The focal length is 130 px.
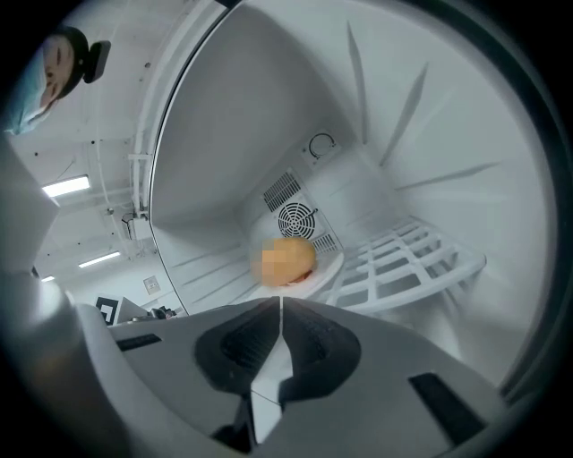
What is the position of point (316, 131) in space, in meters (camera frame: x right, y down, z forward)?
(0.057, -0.176, 0.210)

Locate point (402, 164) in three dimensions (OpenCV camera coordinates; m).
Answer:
(0.105, -0.058, 0.092)

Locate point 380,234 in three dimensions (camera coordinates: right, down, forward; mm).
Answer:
(149, 9, 186)

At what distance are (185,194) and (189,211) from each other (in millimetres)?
61

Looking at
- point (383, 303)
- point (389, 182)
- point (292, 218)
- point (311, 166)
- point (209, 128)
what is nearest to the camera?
point (383, 303)

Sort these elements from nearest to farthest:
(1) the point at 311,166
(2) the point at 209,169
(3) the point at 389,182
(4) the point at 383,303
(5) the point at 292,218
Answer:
1. (4) the point at 383,303
2. (3) the point at 389,182
3. (2) the point at 209,169
4. (1) the point at 311,166
5. (5) the point at 292,218

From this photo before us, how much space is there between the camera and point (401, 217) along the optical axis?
0.167 metres

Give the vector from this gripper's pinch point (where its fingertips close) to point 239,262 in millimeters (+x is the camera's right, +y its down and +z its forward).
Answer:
(-109, 32, 226)

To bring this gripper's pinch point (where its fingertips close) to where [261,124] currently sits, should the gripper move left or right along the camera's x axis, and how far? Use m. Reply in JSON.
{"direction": "left", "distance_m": 0.026}

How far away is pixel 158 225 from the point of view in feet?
0.736

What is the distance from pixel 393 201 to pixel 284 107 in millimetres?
210

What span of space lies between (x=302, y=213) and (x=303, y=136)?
147 mm

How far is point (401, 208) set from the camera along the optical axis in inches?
6.37

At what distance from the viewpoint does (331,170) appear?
0.216m

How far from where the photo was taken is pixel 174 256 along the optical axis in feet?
0.747

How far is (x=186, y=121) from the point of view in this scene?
0.349 feet

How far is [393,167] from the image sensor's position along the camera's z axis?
0.117 m

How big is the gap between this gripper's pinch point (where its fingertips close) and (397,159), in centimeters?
16.3

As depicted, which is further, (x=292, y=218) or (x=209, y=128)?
(x=292, y=218)

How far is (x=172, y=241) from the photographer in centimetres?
23.7

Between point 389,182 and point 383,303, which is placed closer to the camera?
point 383,303

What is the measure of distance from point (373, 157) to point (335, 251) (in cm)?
17.0

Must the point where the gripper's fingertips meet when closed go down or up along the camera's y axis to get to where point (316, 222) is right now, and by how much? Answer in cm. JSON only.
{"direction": "up", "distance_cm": 6.6}

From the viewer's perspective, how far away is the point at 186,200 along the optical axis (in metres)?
0.229

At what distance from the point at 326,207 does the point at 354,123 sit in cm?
13.9

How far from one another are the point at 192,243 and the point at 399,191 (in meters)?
0.384
